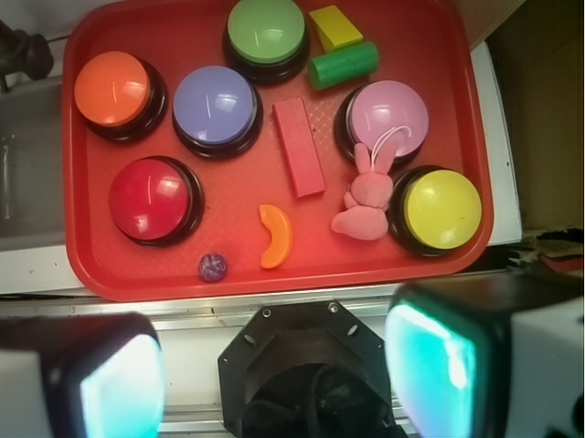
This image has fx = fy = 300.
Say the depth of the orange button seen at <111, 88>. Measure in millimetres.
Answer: 264
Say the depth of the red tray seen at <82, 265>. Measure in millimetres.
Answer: 277
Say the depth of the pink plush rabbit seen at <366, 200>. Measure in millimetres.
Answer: 263
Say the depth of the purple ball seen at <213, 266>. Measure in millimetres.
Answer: 272
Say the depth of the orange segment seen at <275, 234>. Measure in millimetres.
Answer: 286
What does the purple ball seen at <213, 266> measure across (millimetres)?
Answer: 25
